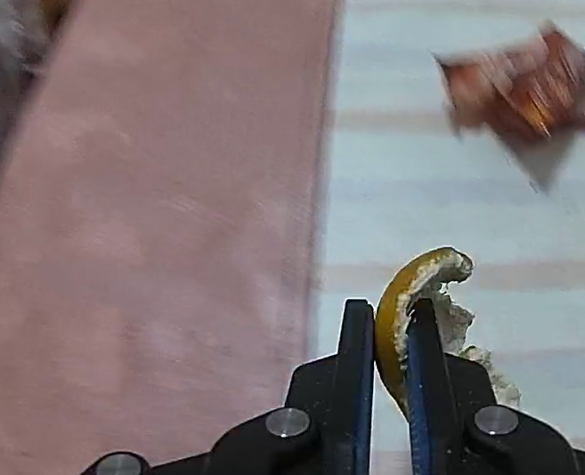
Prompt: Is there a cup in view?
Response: No, no cup is visible.

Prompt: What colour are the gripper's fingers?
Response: Black.

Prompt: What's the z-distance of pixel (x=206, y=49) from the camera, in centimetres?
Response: Approx. 30.0cm.

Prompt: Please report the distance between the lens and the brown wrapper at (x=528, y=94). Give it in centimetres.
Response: Approx. 21.9cm.

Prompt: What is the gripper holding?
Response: The gripper is holding a piece of yellow fruit peel with a white inside.

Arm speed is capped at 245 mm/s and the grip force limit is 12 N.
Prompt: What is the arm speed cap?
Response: The arm speed is capped at 245 mm/s.

